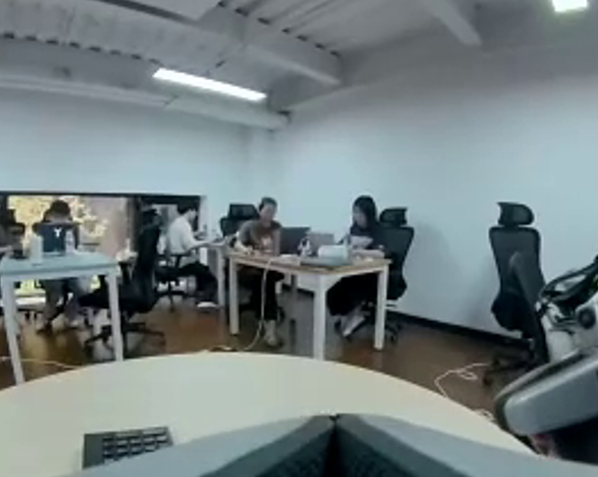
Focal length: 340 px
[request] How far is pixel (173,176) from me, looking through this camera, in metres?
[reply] 4.59 m
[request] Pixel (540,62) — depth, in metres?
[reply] 2.29 m
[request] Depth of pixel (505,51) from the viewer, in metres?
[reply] 2.45 m
